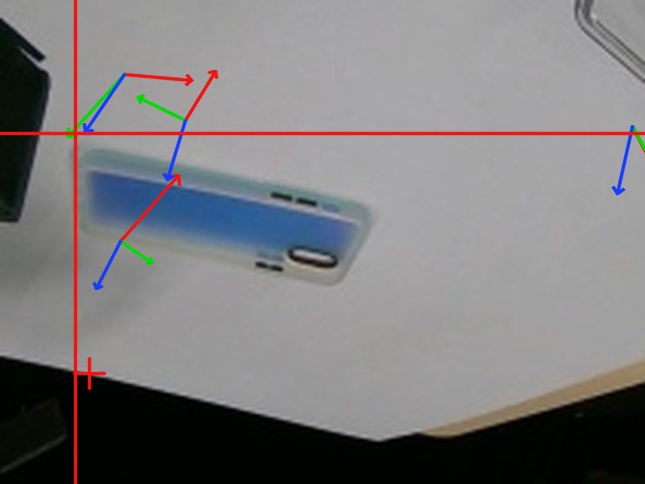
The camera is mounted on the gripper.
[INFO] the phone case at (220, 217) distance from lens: 37 cm
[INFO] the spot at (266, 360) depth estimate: 56 cm
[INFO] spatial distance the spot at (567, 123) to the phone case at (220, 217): 19 cm
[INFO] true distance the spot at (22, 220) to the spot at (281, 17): 22 cm
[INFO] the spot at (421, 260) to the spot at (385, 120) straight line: 13 cm
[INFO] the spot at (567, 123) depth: 28 cm
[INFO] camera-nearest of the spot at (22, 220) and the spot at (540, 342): the spot at (22, 220)
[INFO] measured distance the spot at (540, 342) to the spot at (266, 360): 22 cm
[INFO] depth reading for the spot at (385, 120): 29 cm
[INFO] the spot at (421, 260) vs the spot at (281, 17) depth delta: 15 cm
